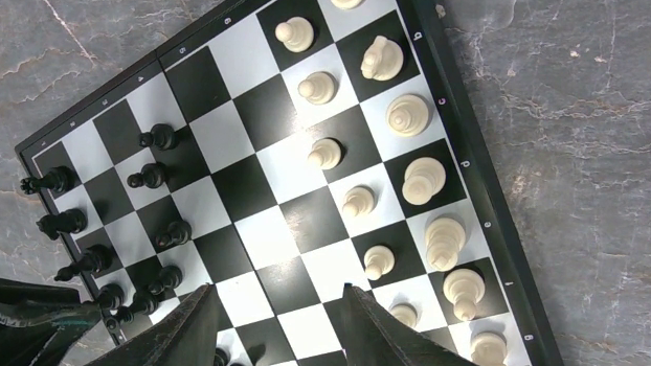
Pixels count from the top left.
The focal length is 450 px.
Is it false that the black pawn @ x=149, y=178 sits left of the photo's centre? No
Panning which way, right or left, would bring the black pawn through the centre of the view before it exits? Left
